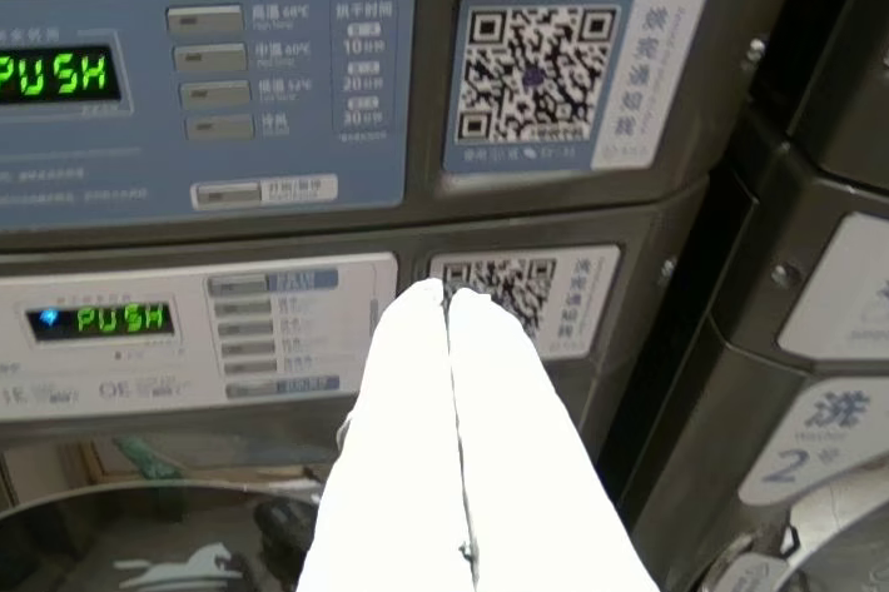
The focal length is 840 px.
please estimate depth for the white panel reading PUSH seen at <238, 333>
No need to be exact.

17 inches

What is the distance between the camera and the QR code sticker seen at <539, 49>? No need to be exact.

13 inches

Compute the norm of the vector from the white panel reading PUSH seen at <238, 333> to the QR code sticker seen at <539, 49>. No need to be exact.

8 inches

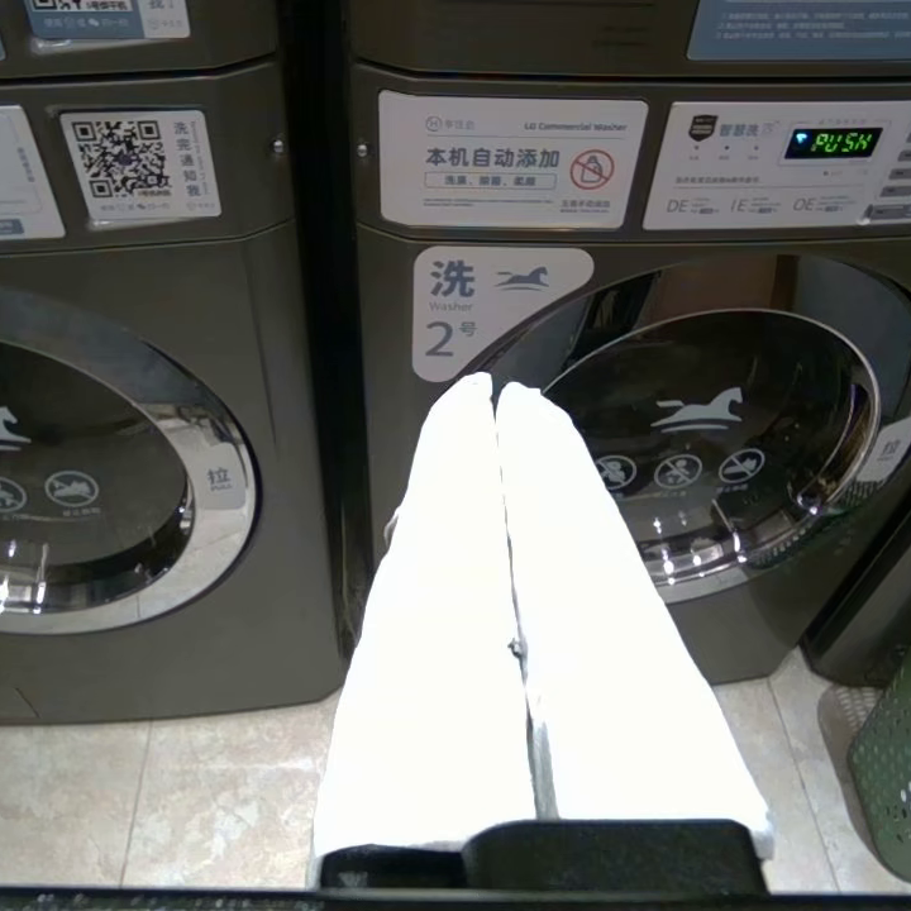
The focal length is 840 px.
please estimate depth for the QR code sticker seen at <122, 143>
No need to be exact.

24 inches

